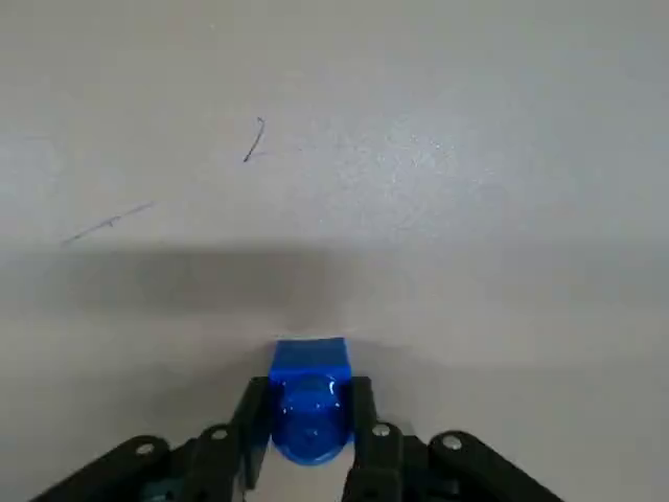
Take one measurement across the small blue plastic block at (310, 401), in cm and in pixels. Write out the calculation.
Physical size ≈ 2.3 cm
Edge pixels: (277, 403), (343, 400)
Size in pixels = sqrt((343 - 277)^2 + (403 - 400)^2) = 66 px
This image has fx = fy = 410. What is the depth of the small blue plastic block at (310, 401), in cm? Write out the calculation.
Distance from the camera = focal length * physical size / size in pixels = 410 * 2.3 / 66 = 14.3 cm
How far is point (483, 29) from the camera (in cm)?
17.9
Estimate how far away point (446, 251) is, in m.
0.18
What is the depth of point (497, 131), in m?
0.18
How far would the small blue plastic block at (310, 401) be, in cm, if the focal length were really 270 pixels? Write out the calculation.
Distance from the camera = focal length * physical size / size in pixels = 270 * 2.3 / 66 = 9.4 cm
